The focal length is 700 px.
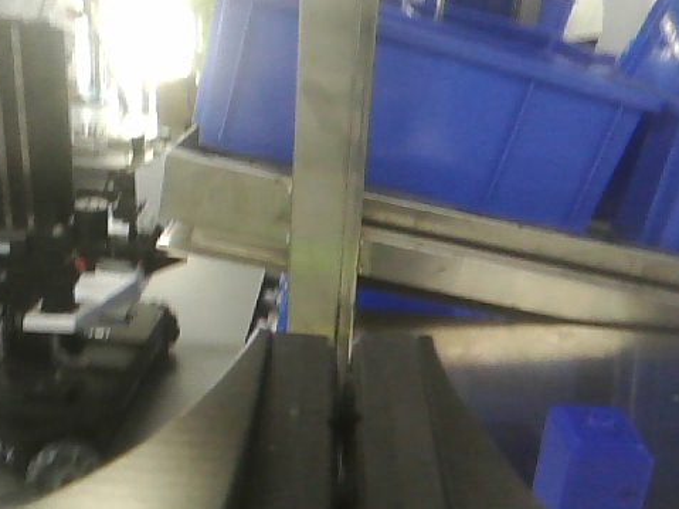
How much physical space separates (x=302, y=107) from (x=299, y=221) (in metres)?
0.100

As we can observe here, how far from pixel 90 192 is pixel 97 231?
18.6cm

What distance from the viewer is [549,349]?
61.1 cm

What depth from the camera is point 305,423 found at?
93mm

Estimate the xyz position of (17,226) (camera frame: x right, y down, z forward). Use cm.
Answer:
(-59.6, -5.3, 129.0)

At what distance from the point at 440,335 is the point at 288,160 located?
21.8cm

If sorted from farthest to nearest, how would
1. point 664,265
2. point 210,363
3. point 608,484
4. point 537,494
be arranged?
point 210,363, point 664,265, point 537,494, point 608,484

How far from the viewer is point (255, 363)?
0.349ft

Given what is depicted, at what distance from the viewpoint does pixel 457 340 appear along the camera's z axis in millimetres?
609

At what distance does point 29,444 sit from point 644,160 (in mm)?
1136

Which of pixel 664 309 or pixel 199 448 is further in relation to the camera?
pixel 664 309

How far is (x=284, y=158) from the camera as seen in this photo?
0.673 meters

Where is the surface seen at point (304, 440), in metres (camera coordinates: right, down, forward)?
(-0.005, 0.023, 0.090)

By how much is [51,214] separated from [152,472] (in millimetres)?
1337

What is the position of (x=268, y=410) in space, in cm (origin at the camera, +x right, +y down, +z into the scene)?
(-1.0, 2.1, 9.5)

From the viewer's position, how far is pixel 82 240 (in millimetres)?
1184

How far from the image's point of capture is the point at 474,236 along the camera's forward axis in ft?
2.185

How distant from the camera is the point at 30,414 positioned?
1356 mm

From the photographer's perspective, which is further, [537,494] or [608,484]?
[537,494]

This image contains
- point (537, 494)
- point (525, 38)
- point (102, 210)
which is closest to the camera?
point (537, 494)

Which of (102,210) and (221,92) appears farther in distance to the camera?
(102,210)

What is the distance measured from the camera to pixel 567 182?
2.409ft

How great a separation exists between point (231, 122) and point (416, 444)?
0.609m
